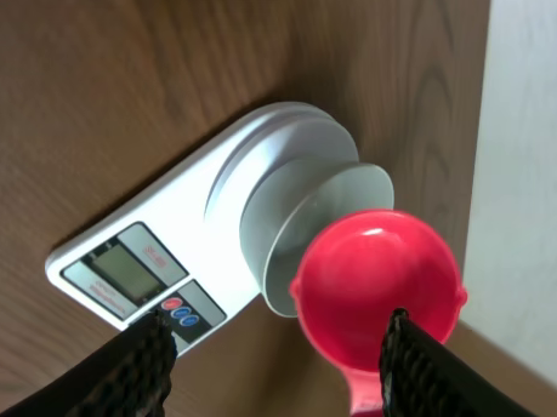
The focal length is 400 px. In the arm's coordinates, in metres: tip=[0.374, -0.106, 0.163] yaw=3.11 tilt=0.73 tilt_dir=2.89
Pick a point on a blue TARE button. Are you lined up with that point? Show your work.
Blue TARE button: at (189, 320)
Spot straight below the gripper: (61, 122)
Gap right in the picture ≈ 0.041 m
Gap up in the picture ≈ -0.174 m
Picture right, in the arm's axes = (cos(yaw), sin(yaw)) = (cos(3.11), sin(3.11)) = (-1.000, 0.032)
Picture up, in the arm's axes = (-sin(yaw), cos(yaw)) = (-0.032, -1.000)
Move = gap right × picture right + gap up × picture up = 0.041 × (-1.000, 0.032) + (-0.174) × (-0.032, -1.000) = (-0.035, 0.175) m
Goal = tip + move = (0.374, -0.106) + (-0.035, 0.175) = (0.339, 0.069) m
Distance to move = √((-0.035)² + 0.175²) = 0.178 m
Lined up (within 0.02 m)? 0.178 ≥ 0.02, so no
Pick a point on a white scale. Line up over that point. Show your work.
White scale: at (154, 258)
Spot straight below the gripper: (61, 122)
Gap right in the picture ≈ 0.024 m
Gap up in the picture ≈ -0.095 m
Picture right, in the arm's axes = (cos(yaw), sin(yaw)) = (cos(3.11), sin(3.11)) = (-1.000, 0.032)
Picture up, in the arm's axes = (-sin(yaw), cos(yaw)) = (-0.032, -1.000)
Move = gap right × picture right + gap up × picture up = 0.024 × (-1.000, 0.032) + (-0.095) × (-0.032, -1.000) = (-0.021, 0.096) m
Goal = tip + move = (0.374, -0.106) + (-0.021, 0.096) = (0.353, -0.010) m
Distance to move = √((-0.021)² + 0.096²) = 0.098 m
Lined up before moving (within 0.02 m)? 0.098 ≥ 0.02, so no
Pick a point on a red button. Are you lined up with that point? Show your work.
Red button: at (174, 302)
Spot straight below the gripper: (61, 122)
Gap right in the picture ≈ 0.032 m
Gap up in the picture ≈ -0.145 m
Picture right, in the arm's axes = (cos(yaw), sin(yaw)) = (cos(3.11), sin(3.11)) = (-1.000, 0.032)
Picture up, in the arm's axes = (-sin(yaw), cos(yaw)) = (-0.032, -1.000)
Move = gap right × picture right + gap up × picture up = 0.032 × (-1.000, 0.032) + (-0.145) × (-0.032, -1.000) = (-0.027, 0.146) m
Goal = tip + move = (0.374, -0.106) + (-0.027, 0.146) = (0.347, 0.040) m
Distance to move = √((-0.027)² + 0.146²) = 0.148 m
Lined up (within 0.02 m)? 0.148 ≥ 0.02, so no
